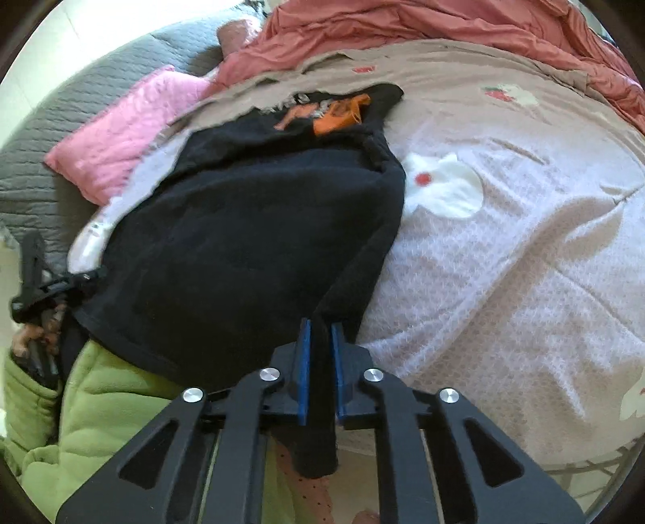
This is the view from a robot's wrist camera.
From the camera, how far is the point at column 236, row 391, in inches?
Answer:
2.6
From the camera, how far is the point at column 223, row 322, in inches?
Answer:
5.8
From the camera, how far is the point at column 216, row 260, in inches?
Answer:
6.9
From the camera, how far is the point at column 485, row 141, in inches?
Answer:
6.7
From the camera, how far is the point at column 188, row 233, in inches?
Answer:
8.2
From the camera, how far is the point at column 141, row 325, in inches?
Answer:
6.9
